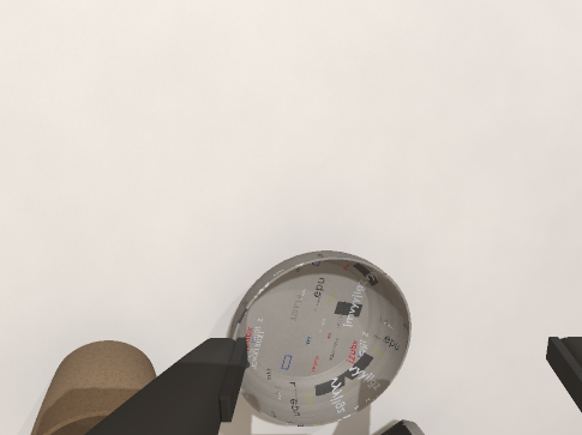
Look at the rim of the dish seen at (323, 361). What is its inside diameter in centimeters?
7.7
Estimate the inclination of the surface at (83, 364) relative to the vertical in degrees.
5
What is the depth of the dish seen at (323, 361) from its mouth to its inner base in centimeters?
2.3
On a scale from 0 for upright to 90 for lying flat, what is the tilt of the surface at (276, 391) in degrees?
33
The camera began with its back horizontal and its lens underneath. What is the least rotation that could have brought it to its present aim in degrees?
22
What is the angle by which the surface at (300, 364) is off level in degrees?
0
